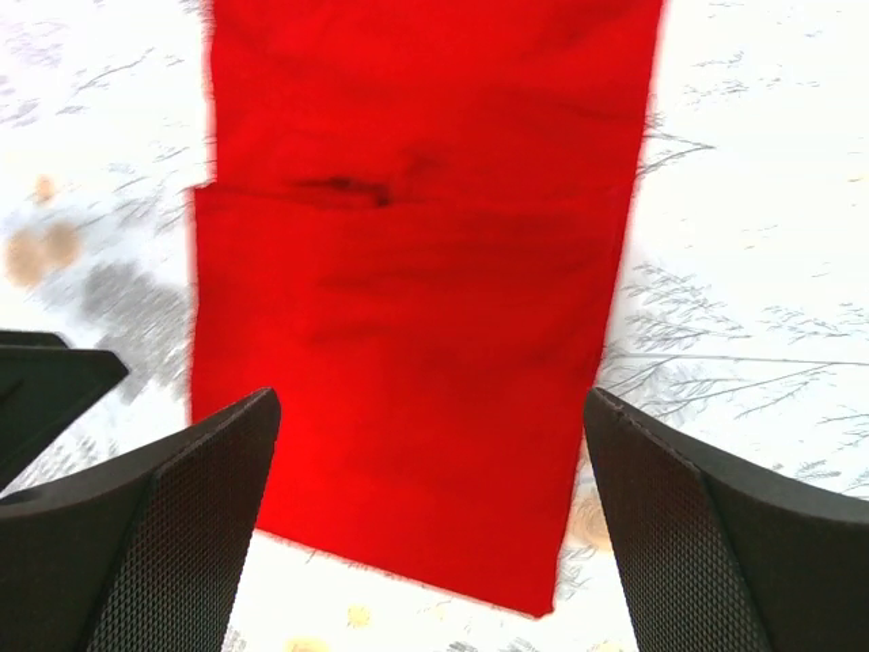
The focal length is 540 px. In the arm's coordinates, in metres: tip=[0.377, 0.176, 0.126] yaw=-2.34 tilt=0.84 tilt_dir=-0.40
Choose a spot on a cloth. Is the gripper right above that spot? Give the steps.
Cloth: at (412, 213)
Going straight down, the gripper lands at: (516, 352)
Gap right in the picture ≈ -0.050 m
Gap up in the picture ≈ 0.063 m
Picture right, in the arm's axes = (cos(yaw), sin(yaw)) = (cos(-2.34), sin(-2.34)) = (-0.696, -0.718)
Picture up, in the arm's axes = (-sin(yaw), cos(yaw)) = (0.718, -0.696)
Move = gap right × picture right + gap up × picture up = -0.050 × (-0.696, -0.718) + 0.063 × (0.718, -0.696) = (0.080, -0.008) m
Target = tip + move = (0.377, 0.176) + (0.080, -0.008) = (0.457, 0.168) m
Distance to move = √(0.080² + (-0.008)²) = 0.080 m
Lined up (within 0.02 m)? 0.080 ≥ 0.02, so no
